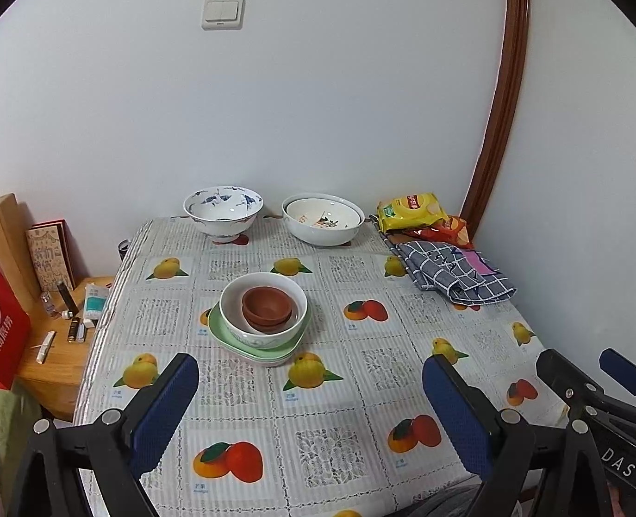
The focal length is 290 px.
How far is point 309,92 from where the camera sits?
0.594 m

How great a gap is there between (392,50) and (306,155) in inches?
14.37

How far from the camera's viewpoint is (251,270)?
1.807ft

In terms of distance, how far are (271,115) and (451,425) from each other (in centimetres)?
67.7

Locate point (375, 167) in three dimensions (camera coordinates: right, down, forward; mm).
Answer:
(157, -249, 747)

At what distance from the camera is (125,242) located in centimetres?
60.8

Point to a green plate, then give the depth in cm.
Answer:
[223,342], 36.0 cm

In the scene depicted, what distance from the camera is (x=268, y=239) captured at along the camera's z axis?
2.130 feet

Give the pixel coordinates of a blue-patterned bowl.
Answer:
(223, 210)

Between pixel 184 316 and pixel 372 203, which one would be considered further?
pixel 372 203

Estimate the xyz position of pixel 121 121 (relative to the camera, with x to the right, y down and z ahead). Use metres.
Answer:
(-0.464, -0.339, 0.507)

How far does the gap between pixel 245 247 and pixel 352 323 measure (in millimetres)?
291

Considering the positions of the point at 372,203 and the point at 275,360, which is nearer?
the point at 275,360

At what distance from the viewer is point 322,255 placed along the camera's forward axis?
62.4cm

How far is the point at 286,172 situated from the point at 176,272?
0.367m

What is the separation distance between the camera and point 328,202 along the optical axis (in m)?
0.742

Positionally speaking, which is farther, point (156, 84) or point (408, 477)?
point (156, 84)

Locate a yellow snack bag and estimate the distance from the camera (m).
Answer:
(410, 210), 0.714 m

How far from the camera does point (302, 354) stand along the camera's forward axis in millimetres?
411

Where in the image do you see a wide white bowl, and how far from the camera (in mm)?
[322, 219], 737 mm

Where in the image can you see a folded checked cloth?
[454,273]

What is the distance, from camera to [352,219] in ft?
2.310

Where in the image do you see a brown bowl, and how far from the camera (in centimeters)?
(267, 310), 40.6 centimeters
